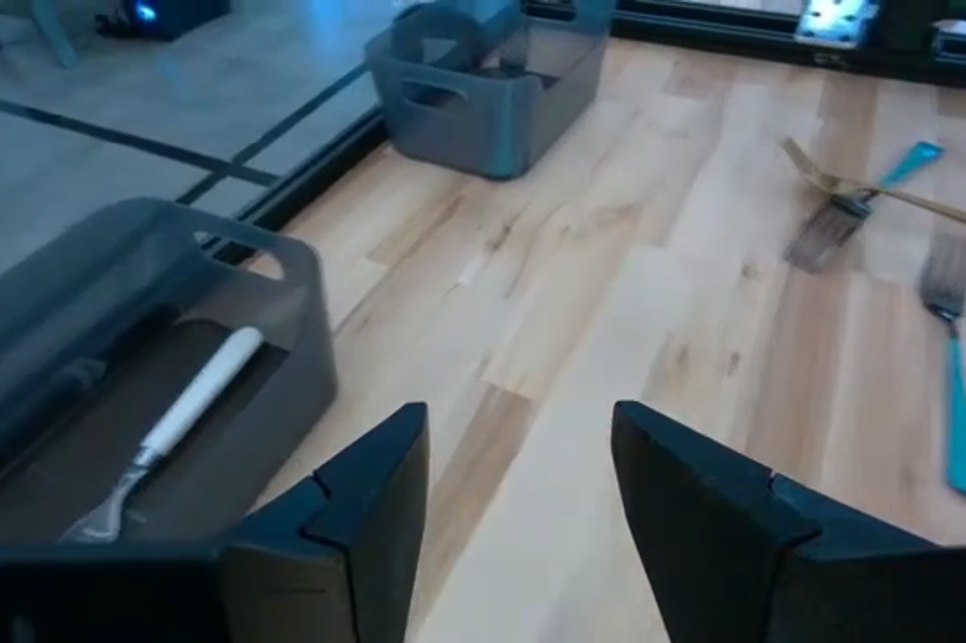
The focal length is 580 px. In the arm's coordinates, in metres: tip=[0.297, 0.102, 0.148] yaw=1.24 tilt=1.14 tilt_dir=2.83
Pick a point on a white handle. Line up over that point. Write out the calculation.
White handle: at (196, 403)
Where the gripper would land: below the picture
Offset right in the picture ≈ -0.154 m
Offset up in the picture ≈ 0.117 m
Picture right, in the arm's axes = (cos(yaw), sin(yaw)) = (cos(1.24), sin(1.24)) = (0.325, 0.946)
Picture up, in the arm's axes = (-sin(yaw), cos(yaw)) = (-0.946, 0.325)
Move = offset right × picture right + offset up × picture up = -0.154 × (0.325, 0.946) + 0.117 × (-0.946, 0.325) = (-0.161, -0.108) m
New position = tip + move = (0.297, 0.102) + (-0.161, -0.108) = (0.136, -0.006) m
Distance to move = √((-0.161)² + (-0.108)²) = 0.194 m
Already lined up (within 0.02 m)? 0.194 ≥ 0.02, so no
